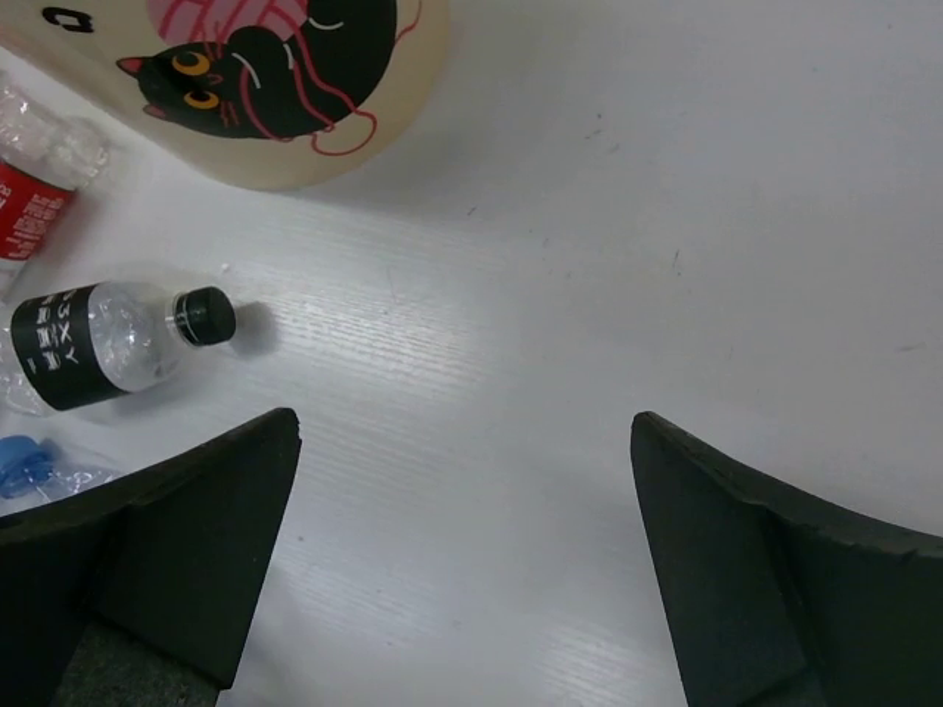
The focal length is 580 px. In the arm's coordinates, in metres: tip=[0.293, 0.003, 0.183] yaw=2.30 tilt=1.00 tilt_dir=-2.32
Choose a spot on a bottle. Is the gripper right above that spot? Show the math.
Bottle: pixel (99, 342)
Spot straight below the gripper: (522, 423)
Offset right in the image ≈ -0.215 m
Offset up in the image ≈ 0.041 m
Image right, in the arm's axes = (cos(yaw), sin(yaw)) = (cos(2.30), sin(2.30)) = (-0.666, 0.746)
Image up, in the arm's axes = (-sin(yaw), cos(yaw)) = (-0.746, -0.666)
Move = offset right × image right + offset up × image up = -0.215 × (-0.666, 0.746) + 0.041 × (-0.746, -0.666) = (0.113, -0.188) m
New position = tip + move = (0.293, 0.003) + (0.113, -0.188) = (0.406, -0.185) m
Distance to move = √(0.113² + (-0.188)²) = 0.219 m
Lined up (within 0.02 m)? 0.219 ≥ 0.02, so no
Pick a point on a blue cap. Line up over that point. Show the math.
Blue cap: pixel (24, 460)
Spot straight below the gripper: (522, 423)
Offset right in the image ≈ -0.293 m
Offset up in the image ≈ -0.024 m
Image right, in the arm's axes = (cos(yaw), sin(yaw)) = (cos(2.30), sin(2.30)) = (-0.666, 0.746)
Image up, in the arm's axes = (-sin(yaw), cos(yaw)) = (-0.746, -0.666)
Move = offset right × image right + offset up × image up = -0.293 × (-0.666, 0.746) + (-0.024) × (-0.746, -0.666) = (0.213, -0.203) m
New position = tip + move = (0.293, 0.003) + (0.213, -0.203) = (0.506, -0.200) m
Distance to move = √(0.213² + (-0.203)²) = 0.294 m
Lined up to begin with (within 0.02 m)? 0.294 ≥ 0.02, so no
